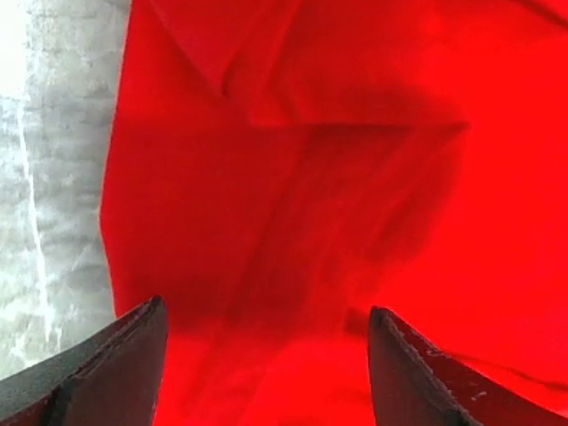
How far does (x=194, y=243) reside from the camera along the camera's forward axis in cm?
15.3

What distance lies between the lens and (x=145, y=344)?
127 mm

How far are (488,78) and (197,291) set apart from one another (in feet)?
0.317

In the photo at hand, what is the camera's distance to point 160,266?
0.154 metres

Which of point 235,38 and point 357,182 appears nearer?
point 235,38

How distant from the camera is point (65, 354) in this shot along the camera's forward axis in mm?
103

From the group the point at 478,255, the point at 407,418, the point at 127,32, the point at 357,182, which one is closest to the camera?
the point at 407,418

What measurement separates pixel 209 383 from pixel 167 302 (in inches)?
1.36

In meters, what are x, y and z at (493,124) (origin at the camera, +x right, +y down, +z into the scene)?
(0.056, -0.023, 0.150)

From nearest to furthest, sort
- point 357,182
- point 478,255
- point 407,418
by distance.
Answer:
point 407,418, point 357,182, point 478,255

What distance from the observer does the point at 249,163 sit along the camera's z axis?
144mm

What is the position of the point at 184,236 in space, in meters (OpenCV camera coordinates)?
(-0.026, 0.007, 0.151)

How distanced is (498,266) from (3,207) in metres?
0.145

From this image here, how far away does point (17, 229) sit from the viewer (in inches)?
5.63

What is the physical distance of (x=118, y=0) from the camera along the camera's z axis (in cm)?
12.0

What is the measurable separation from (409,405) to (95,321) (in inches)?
4.00

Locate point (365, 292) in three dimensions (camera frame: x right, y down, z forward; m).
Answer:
(0.025, 0.024, 0.170)

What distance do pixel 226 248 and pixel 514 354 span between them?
0.117 metres

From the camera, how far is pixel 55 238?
147mm

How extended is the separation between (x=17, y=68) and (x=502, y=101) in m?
0.117

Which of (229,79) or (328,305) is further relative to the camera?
(328,305)

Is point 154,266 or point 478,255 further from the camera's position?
point 478,255

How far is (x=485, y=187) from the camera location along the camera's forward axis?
0.531ft
